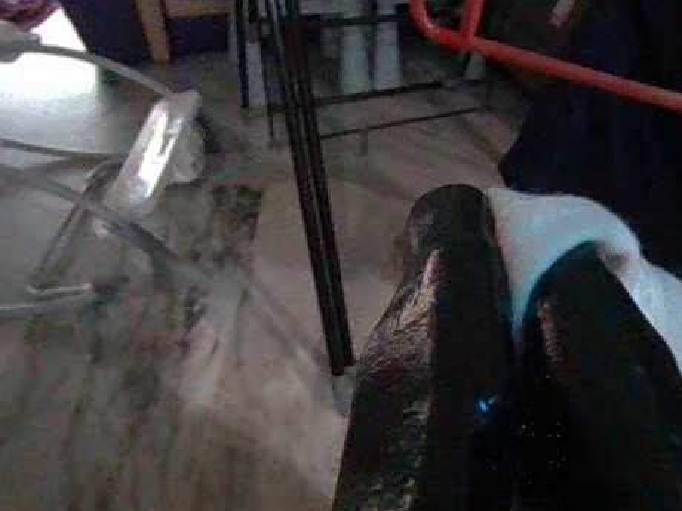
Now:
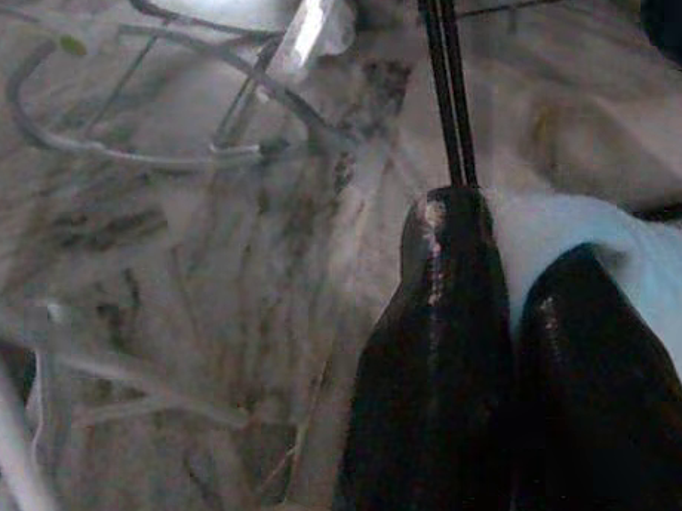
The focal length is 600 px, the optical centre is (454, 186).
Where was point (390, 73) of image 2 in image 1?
[241, 196]
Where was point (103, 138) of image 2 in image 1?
out of view
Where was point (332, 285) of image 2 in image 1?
[187, 438]
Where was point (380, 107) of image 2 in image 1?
[232, 233]
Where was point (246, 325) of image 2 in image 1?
[77, 504]
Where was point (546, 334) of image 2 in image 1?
on the gripper
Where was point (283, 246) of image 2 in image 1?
[124, 400]
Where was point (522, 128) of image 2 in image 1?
[382, 248]
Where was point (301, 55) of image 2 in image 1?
[148, 185]
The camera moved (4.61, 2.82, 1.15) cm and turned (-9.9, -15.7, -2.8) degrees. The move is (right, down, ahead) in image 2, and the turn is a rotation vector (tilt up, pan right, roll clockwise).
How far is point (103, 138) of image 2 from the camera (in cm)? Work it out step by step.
In image 1: out of view, so can't triangulate
Depth by eye: about 109.7 cm
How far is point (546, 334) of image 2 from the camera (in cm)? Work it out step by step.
In image 1: it moves with the camera, so can't triangulate
Depth by eye: about 6.3 cm
